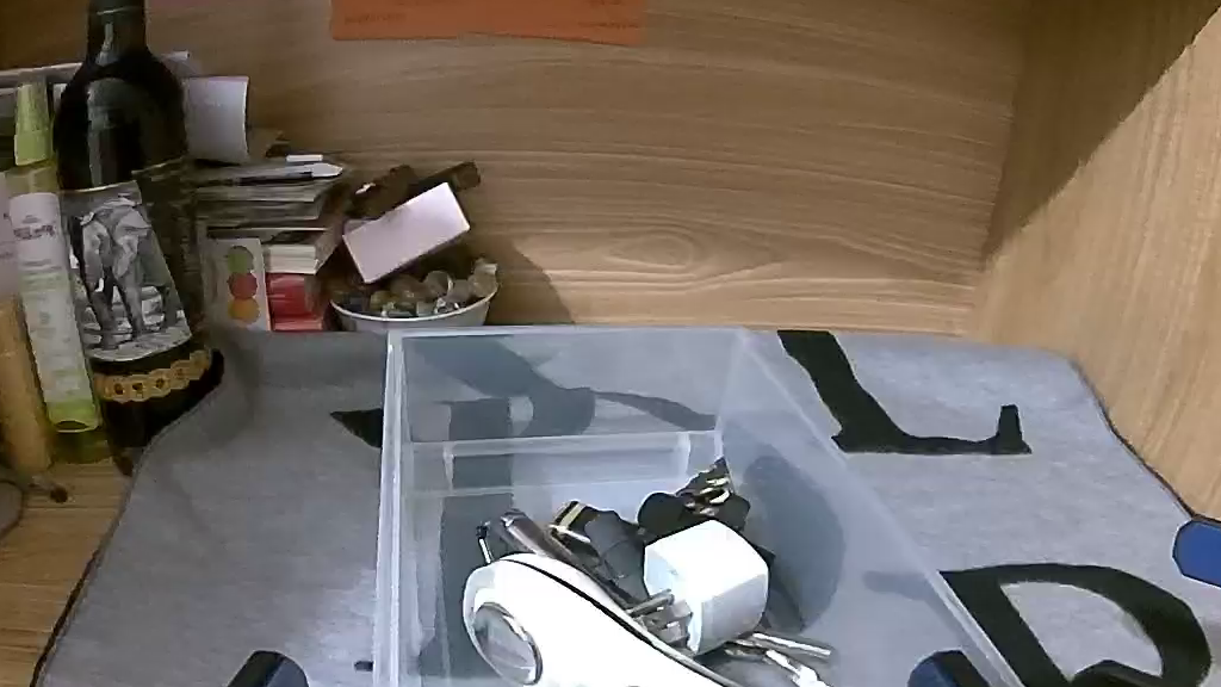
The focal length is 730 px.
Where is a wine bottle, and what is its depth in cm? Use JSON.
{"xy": [116, 159], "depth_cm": 25.0}
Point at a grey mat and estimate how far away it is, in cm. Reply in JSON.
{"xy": [228, 588], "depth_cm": 26.4}
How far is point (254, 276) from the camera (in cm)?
36.5
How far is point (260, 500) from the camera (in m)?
0.31
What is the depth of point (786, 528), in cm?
29.5
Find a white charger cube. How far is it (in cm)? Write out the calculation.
Location: (704, 577)
Edge pixels: (683, 529), (737, 638)
Span in the image = √((737 − 683)² + (638 − 529)²) = 122 px
Actual span ≈ 4.3 cm
Distance = focal length × actual span ÷ span in the image = 730 × 4.3 ÷ 122 = 25.7 cm
